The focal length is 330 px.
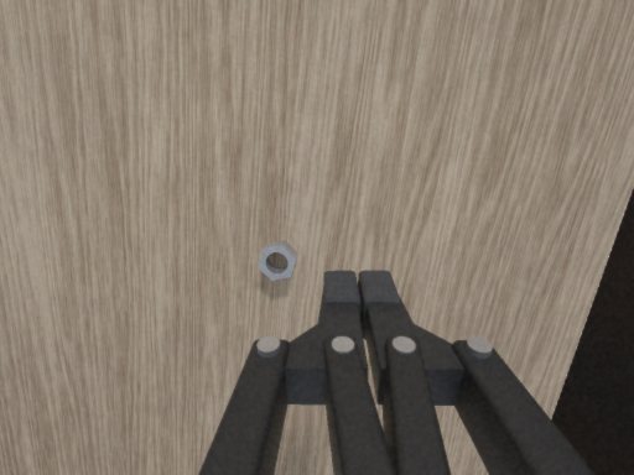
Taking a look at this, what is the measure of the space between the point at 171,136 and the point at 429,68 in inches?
5.45

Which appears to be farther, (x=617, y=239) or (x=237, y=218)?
(x=617, y=239)

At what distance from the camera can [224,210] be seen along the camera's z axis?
0.617 feet

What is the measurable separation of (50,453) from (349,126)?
0.314 m

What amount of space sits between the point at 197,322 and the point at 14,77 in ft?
0.546

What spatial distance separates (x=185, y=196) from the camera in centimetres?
18.7

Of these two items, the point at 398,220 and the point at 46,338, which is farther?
the point at 46,338

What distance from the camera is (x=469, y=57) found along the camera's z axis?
0.161 meters

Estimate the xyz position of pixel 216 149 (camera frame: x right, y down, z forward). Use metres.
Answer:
(-0.055, -0.048, 0.179)

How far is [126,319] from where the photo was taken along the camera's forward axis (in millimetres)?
211

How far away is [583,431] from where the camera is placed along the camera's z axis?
0.576 meters

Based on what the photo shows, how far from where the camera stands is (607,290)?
56.1 cm

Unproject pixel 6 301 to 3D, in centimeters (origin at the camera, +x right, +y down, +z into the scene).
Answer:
(-19.9, 4.1, 21.2)

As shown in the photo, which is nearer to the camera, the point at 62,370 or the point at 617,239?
the point at 62,370

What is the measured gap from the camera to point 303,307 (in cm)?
20.1

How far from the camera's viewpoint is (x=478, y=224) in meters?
0.182

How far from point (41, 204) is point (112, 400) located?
13.8 cm
